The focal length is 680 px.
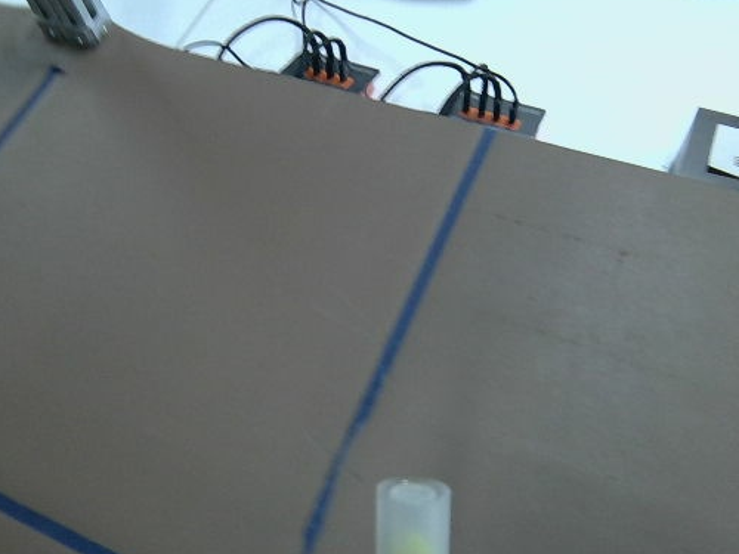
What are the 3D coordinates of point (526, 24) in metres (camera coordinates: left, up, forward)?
(-0.169, 0.272, 0.748)

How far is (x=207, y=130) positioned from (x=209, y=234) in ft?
0.346

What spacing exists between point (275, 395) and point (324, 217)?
146 millimetres

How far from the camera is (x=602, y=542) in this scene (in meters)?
0.397

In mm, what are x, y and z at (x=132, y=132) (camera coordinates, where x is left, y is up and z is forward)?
(206, 126, 590)

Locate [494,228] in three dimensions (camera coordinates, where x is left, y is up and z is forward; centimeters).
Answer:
(-9.2, 3.6, 50.8)

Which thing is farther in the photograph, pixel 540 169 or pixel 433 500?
pixel 540 169

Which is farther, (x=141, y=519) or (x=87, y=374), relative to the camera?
(x=87, y=374)

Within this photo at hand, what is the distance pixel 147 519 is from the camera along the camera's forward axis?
42.8 centimetres

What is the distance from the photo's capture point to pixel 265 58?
0.767 meters

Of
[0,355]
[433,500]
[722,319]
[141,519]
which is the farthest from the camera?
[0,355]

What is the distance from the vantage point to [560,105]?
691mm

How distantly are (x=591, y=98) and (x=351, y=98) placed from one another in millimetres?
261

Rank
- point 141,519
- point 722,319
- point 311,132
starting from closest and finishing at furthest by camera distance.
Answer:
point 141,519, point 722,319, point 311,132

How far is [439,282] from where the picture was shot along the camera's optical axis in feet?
1.610

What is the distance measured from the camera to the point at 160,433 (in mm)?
456

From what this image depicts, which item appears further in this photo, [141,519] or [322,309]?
[322,309]

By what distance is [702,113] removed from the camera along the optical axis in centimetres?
58.0

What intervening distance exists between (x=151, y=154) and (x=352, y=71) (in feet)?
0.778

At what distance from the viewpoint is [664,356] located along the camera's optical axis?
448mm

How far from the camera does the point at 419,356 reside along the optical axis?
46.5 centimetres

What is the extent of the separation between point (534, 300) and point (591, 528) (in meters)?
0.152

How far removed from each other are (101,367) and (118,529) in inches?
4.61
